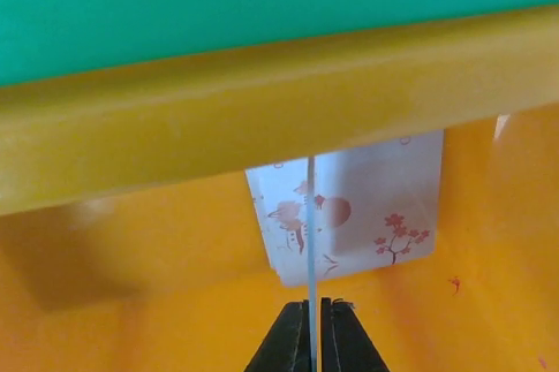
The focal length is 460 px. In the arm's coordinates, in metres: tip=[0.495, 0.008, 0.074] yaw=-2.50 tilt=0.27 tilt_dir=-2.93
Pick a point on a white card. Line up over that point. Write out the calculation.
White card: pixel (377, 191)
Going straight down, the gripper lands at: (279, 198)
Gap right in the image ≈ 0.030 m
Gap up in the image ≈ -0.001 m
Image right, in the arm's axes = (cos(yaw), sin(yaw)) = (cos(-2.50), sin(-2.50)) = (-0.801, -0.598)
Image up, in the arm's axes = (-sin(yaw), cos(yaw)) = (0.598, -0.801)
Move = gap right × image right + gap up × image up = 0.030 × (-0.801, -0.598) + (-0.001) × (0.598, -0.801) = (-0.025, -0.017) m
New position = tip + move = (0.495, 0.008) + (-0.025, -0.017) = (0.470, -0.009) m
Length of the move = √((-0.025)² + (-0.017)²) = 0.030 m
Lined up to begin with (within 0.02 m)? 0.030 ≥ 0.02, so no
